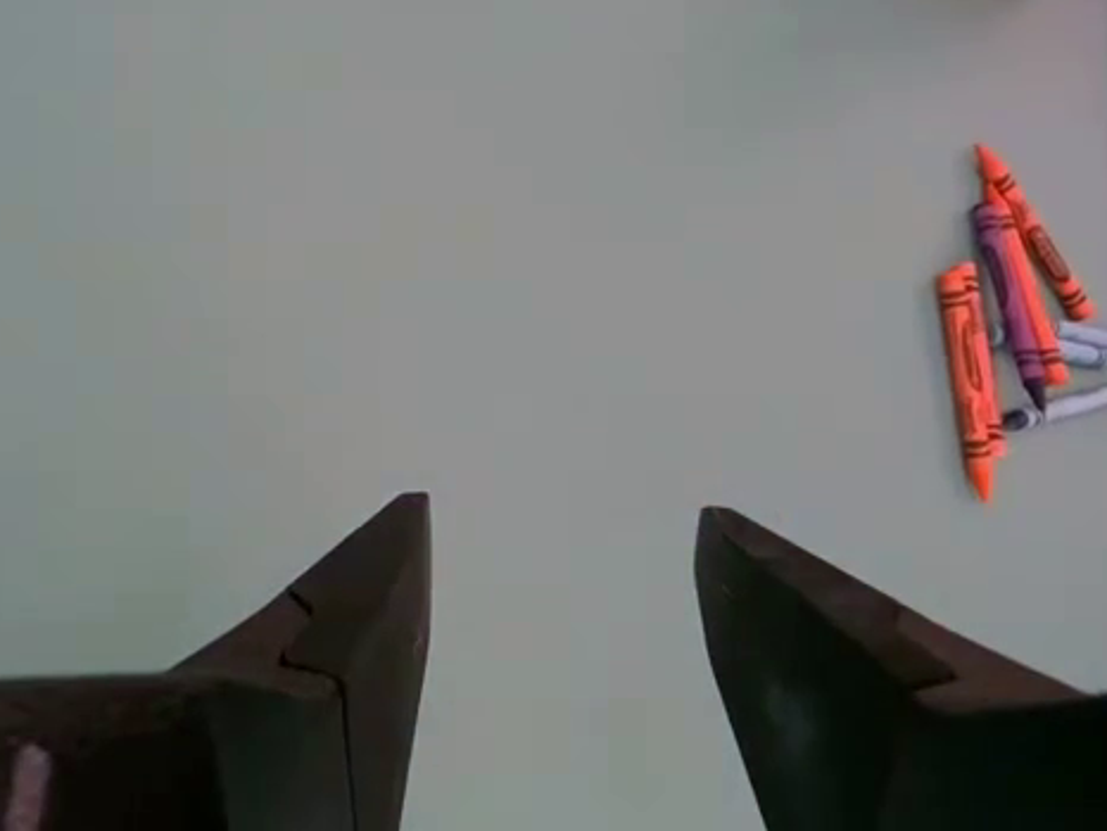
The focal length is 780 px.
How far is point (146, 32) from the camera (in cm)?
20.9
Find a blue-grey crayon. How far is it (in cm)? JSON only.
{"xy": [1089, 402], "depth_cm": 33.1}
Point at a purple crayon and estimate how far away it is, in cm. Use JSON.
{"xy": [987, 214], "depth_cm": 32.5}
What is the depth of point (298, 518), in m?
0.203
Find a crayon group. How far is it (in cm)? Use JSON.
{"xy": [1051, 345], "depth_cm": 30.9}
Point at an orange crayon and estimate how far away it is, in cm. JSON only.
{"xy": [1067, 286], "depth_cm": 33.8}
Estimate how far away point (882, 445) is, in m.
0.287
